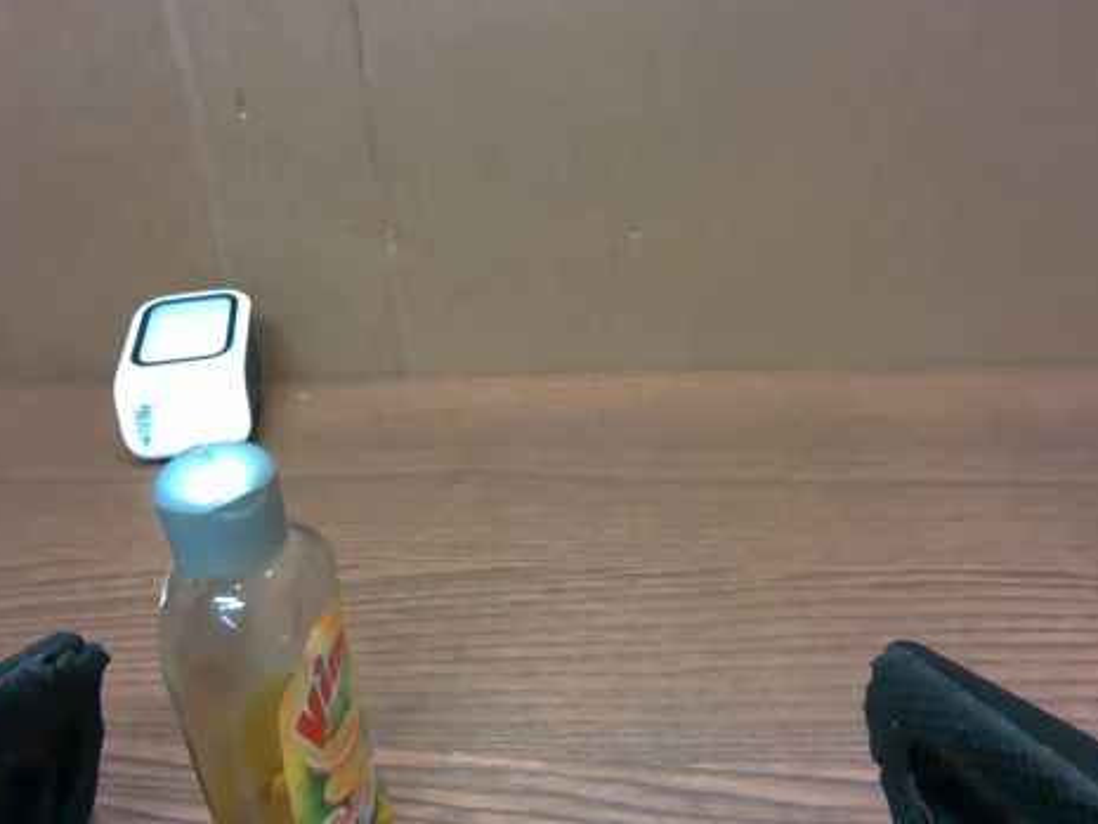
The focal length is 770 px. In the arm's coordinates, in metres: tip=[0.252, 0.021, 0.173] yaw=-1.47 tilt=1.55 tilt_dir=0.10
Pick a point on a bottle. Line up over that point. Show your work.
Bottle: at (256, 657)
Where the gripper would land: below the picture
Error right in the picture ≈ -0.071 m
Error up in the picture ≈ 0.081 m
Picture right, in the arm's axes = (cos(yaw), sin(yaw)) = (cos(-1.47), sin(-1.47)) = (0.101, -0.995)
Picture up, in the arm's axes = (-sin(yaw), cos(yaw)) = (0.995, 0.101)
Move = error right × picture right + error up × picture up = -0.071 × (0.101, -0.995) + 0.081 × (0.995, 0.101) = (0.073, 0.079) m
New position = tip + move = (0.252, 0.021) + (0.073, 0.079) = (0.325, 0.100) m
Length of the move = √(0.073² + 0.079²) = 0.108 m
Already lined up (within 0.02 m)? 0.108 ≥ 0.02, so no
